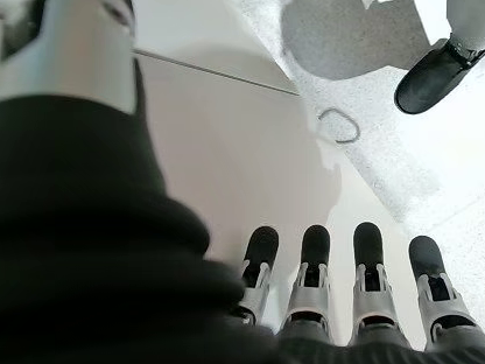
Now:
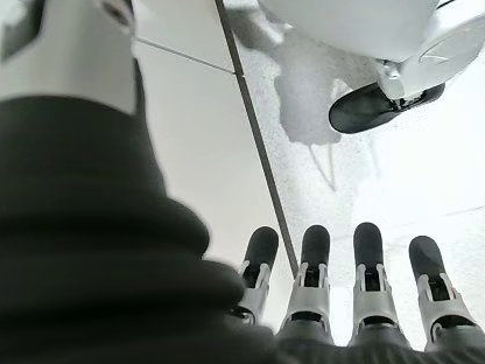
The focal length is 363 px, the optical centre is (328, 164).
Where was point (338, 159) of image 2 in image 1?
[420, 140]
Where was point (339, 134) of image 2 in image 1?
[412, 116]
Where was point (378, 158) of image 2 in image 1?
[460, 123]
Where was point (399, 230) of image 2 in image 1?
out of view
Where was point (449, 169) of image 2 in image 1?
out of view
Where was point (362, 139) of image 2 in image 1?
[436, 111]
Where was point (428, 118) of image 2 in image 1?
out of view
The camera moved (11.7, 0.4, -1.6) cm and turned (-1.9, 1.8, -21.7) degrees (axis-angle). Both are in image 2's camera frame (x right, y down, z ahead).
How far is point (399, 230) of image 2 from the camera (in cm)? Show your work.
In image 1: out of view, so can't triangulate
Estimated depth ~ 60.1 cm
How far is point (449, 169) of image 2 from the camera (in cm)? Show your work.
In image 1: out of view, so can't triangulate
Estimated depth ~ 58.0 cm
